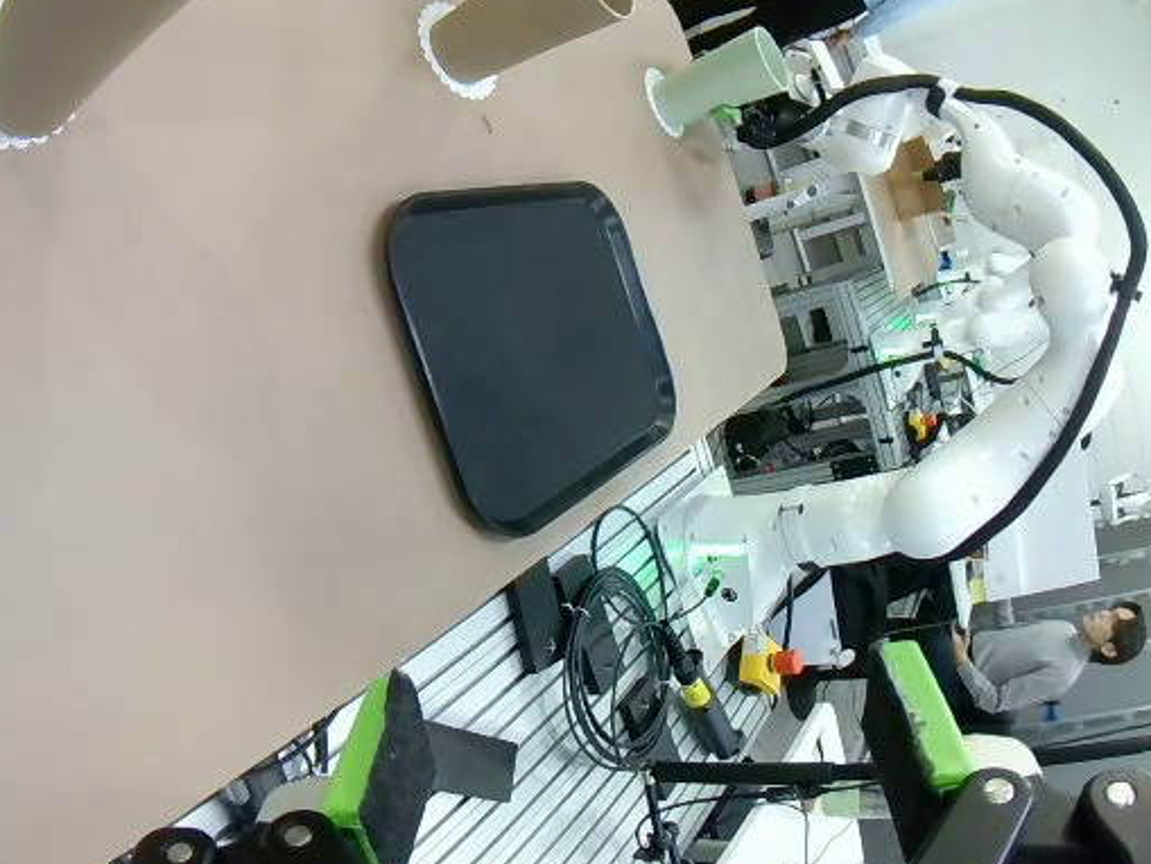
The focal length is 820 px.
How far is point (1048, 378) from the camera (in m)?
0.85
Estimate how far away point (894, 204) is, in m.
2.42
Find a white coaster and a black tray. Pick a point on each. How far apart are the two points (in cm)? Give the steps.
White coaster: pixel (476, 91), depth ~ 67.3 cm
Black tray: pixel (516, 279), depth ~ 66.6 cm
Difference across the image ~ 17.7 cm
Depth difference = 67.3 - 66.6 = 0.7 cm
Distance = sqrt(difference across the image**2 + depth difference**2) = sqrt(17.7**2 + 0.7**2) = 17.7 cm
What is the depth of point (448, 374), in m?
0.58
